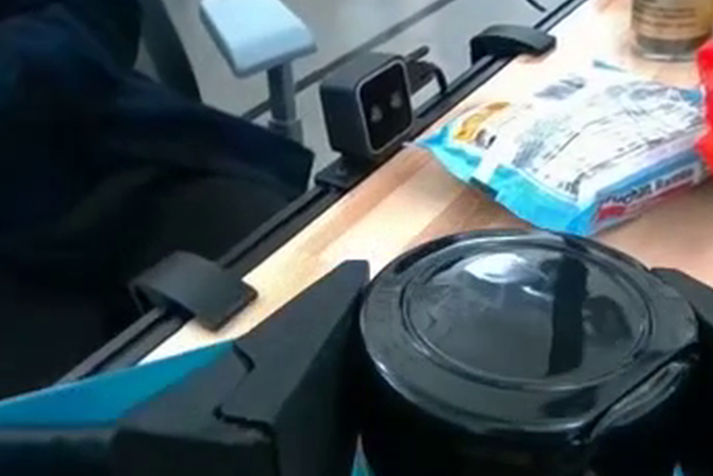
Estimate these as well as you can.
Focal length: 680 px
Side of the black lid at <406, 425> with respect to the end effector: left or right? Left.
